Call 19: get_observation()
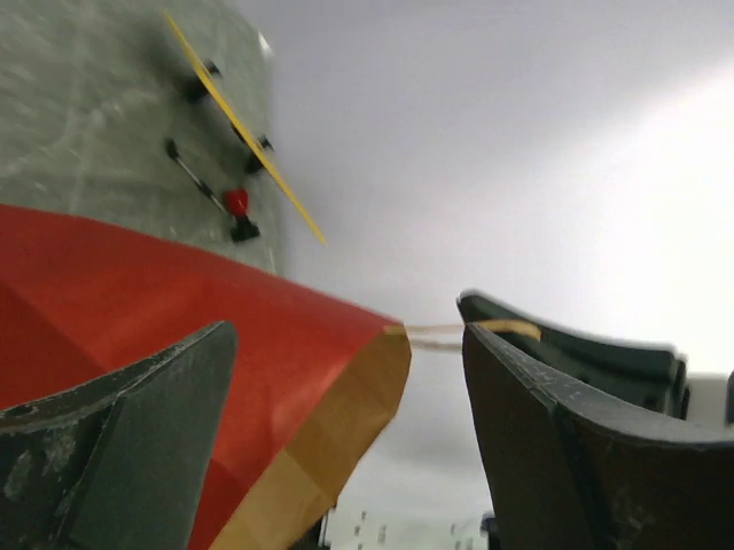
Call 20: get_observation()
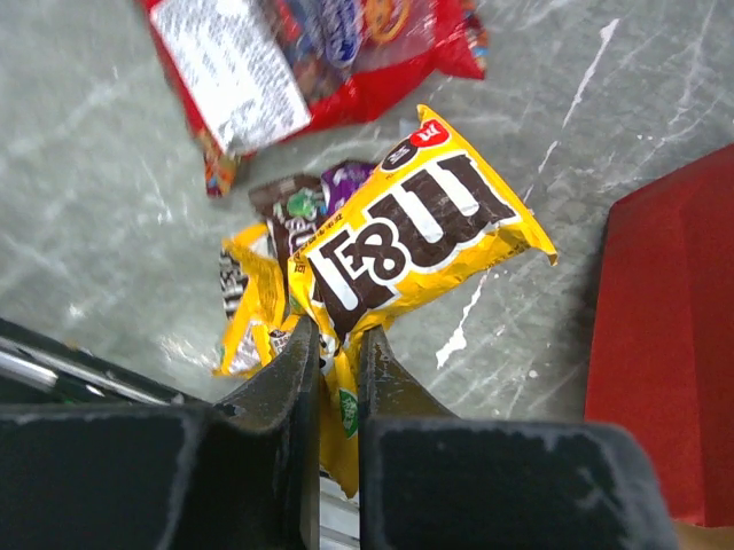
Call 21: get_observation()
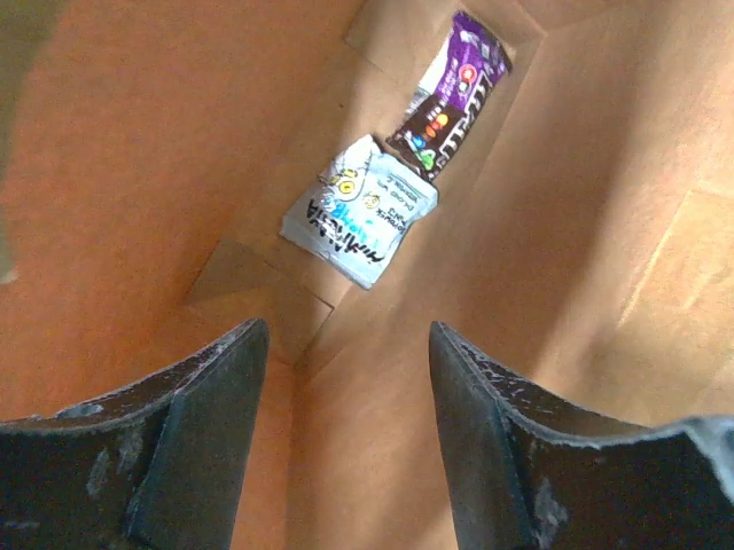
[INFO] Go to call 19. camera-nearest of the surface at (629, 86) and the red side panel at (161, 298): The red side panel at (161, 298).
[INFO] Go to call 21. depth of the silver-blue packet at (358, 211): 12.6 inches.
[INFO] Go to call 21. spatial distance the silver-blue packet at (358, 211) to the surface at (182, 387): 9.6 inches.
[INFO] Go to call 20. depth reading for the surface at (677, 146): 15.5 inches.
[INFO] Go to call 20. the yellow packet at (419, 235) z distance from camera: 4.8 inches.
